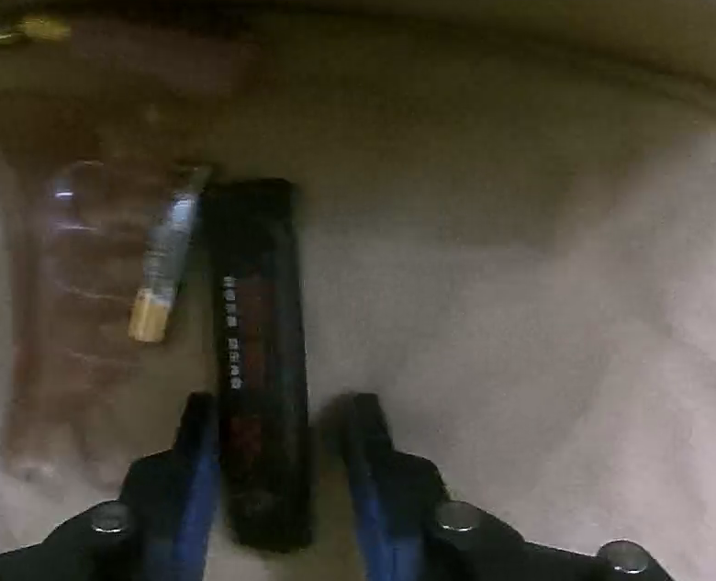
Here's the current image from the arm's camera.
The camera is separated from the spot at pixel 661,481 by 11.4 centimeters.
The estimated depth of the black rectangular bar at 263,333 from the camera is 10.9 centimeters.
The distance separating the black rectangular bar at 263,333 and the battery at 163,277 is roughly 2.8 centimeters.
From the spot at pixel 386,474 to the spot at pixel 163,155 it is 8.2 centimeters.
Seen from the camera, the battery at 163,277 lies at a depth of 11.8 centimeters.
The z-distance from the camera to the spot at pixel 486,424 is 11.6 centimeters.
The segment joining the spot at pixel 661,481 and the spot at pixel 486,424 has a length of 4.7 centimeters.
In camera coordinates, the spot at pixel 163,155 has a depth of 11.8 centimeters.
